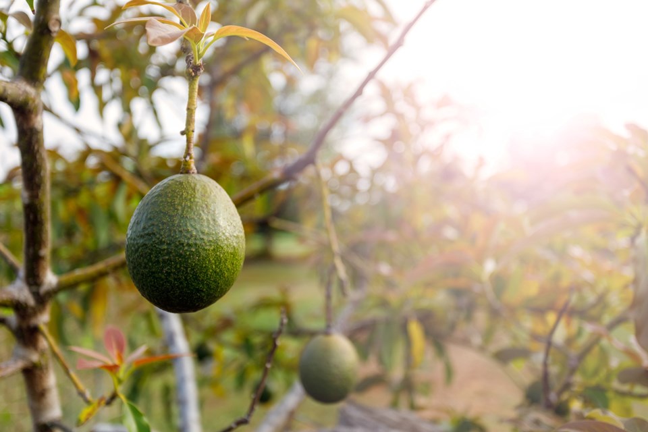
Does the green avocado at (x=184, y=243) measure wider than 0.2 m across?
no
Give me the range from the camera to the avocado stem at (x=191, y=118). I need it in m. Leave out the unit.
0.463
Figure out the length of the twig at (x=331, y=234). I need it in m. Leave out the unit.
0.201
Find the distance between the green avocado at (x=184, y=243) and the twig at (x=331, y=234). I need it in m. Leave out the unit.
0.276
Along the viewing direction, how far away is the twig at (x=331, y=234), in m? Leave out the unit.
0.763
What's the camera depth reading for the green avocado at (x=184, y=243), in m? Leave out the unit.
0.519
